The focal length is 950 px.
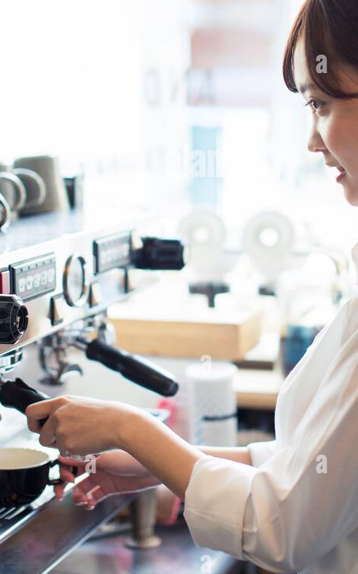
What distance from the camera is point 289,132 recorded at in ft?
8.91

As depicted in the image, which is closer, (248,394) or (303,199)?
(248,394)

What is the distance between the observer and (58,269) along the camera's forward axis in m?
1.18

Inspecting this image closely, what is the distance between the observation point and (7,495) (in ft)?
3.81

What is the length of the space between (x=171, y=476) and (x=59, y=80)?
82.0 inches

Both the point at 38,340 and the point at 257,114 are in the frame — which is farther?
the point at 257,114

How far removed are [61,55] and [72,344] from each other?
1702mm

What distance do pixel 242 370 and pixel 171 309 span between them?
216mm

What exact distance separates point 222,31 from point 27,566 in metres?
1.94

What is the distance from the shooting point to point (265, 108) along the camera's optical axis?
273 centimetres

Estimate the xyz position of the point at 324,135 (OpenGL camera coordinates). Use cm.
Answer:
(15, 15, -95)

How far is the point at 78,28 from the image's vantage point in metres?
2.86

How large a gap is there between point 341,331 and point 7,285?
36 centimetres

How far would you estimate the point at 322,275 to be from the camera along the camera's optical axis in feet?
7.33

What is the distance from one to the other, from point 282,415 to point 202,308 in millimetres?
1142

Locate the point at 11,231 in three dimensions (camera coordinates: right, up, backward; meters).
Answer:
(-0.22, 0.07, -1.27)

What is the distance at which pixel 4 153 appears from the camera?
2828mm

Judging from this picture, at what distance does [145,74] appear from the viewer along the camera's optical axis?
9.31 feet

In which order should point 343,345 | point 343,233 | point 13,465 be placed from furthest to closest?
point 343,233 > point 13,465 > point 343,345

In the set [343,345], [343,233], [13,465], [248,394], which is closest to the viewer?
[343,345]

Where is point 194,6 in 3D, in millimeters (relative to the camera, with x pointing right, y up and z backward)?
(46, 844, -2798)

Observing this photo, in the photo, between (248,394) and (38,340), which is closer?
(38,340)

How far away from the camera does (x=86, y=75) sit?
288 centimetres
